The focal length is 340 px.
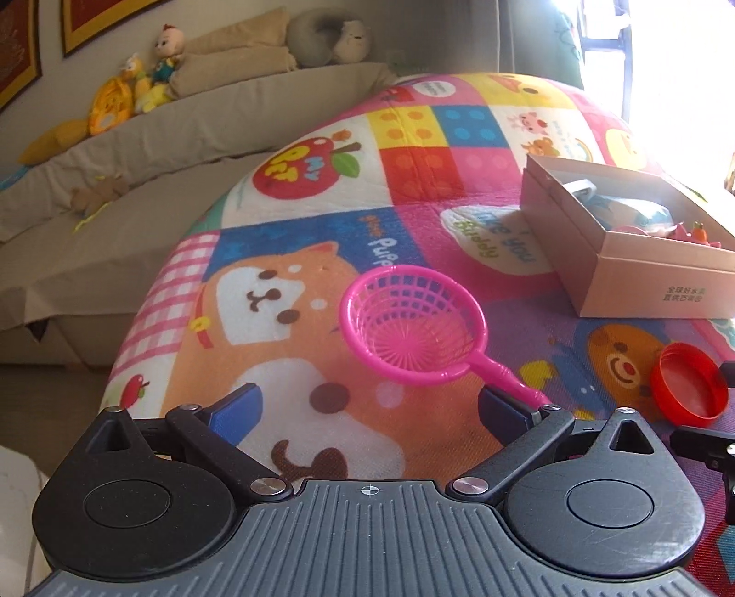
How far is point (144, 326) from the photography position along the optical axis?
0.819ft

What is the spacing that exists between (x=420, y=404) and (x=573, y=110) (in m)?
0.614

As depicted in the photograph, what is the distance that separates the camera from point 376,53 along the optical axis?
107.6 centimetres

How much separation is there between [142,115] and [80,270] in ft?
2.418

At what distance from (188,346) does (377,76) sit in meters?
1.098

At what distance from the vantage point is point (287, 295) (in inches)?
10.38

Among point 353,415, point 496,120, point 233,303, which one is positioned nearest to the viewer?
point 353,415

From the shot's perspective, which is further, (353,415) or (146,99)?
(146,99)

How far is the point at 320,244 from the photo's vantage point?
32.6cm

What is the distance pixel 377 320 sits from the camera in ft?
0.646

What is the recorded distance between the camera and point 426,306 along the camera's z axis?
0.197m

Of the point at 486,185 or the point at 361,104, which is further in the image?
the point at 361,104

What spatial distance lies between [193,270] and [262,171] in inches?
7.15

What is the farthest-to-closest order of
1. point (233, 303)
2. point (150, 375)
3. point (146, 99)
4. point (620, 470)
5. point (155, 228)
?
1. point (146, 99)
2. point (155, 228)
3. point (233, 303)
4. point (150, 375)
5. point (620, 470)

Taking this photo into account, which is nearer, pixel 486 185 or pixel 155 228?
pixel 486 185

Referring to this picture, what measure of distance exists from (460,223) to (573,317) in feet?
0.539

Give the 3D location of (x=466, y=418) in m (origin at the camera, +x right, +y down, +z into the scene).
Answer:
(0.050, 0.060, 0.167)

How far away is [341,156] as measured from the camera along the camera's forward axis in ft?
1.346

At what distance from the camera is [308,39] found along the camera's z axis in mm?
935

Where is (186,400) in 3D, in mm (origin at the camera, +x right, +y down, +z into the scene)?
(-112, 59, 183)

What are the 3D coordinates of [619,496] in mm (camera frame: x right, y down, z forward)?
(50, 38, 46)

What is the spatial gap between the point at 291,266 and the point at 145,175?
1.186m

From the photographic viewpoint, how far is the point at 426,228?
338 millimetres
